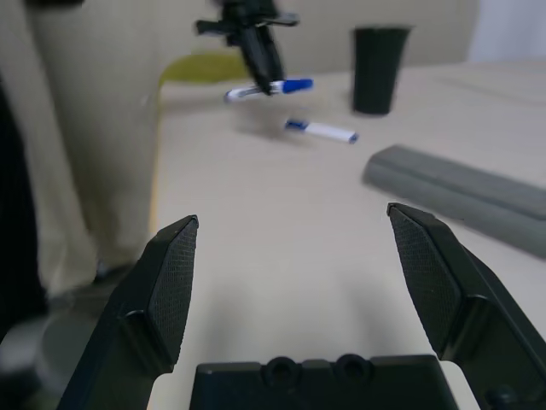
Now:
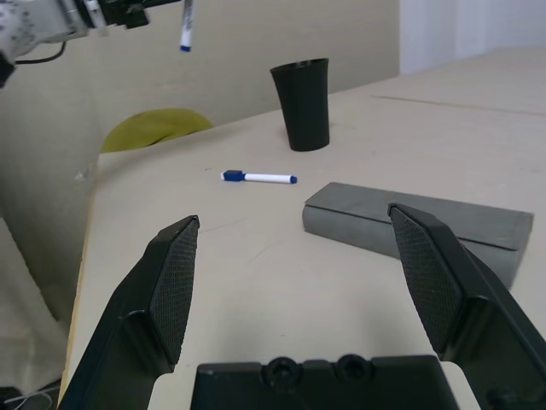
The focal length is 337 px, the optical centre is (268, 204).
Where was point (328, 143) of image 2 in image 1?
[389, 111]
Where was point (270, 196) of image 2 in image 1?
[329, 149]
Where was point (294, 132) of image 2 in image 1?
[359, 95]
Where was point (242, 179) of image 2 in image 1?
[302, 132]
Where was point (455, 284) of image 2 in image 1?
on the gripper
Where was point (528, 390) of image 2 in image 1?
on the gripper
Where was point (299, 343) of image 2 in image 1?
[351, 269]
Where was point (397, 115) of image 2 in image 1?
[462, 99]
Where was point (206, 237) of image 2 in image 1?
[268, 173]
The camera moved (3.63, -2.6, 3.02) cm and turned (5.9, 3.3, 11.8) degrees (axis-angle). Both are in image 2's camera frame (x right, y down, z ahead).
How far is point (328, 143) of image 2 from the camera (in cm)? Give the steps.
Same point in image 1: (389, 111)
Lens distortion: small
Without the rotation = (389, 111) rotated by (-5.9, -3.3, -11.8) degrees = (348, 129)
Parallax in x = 348 - 328 = 20 px
Pixels from centre = 348 - 268 = 80 px
Depth = (focal length * move right - pixels from centre * move ahead) / parallax = (337 * 3.63 - 80 * 3.02) / 20 = (1223.31 - 241.6) / 20 = 981.71 / 20 = 49.1 cm
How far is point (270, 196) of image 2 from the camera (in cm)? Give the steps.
Same point in image 1: (329, 149)
Lens distortion: small
Without the rotation = (329, 149) rotated by (-5.9, -3.3, -11.8) degrees = (300, 175)
Parallax in x = 300 - 270 = 30 px
Pixels from centre = 300 - 268 = 32 px
Depth = (focal length * move right - pixels from centre * move ahead) / parallax = (337 * 3.63 - 32 * 3.02) / 30 = (1223.31 - 96.64) / 30 = 1126.67 / 30 = 37.6 cm
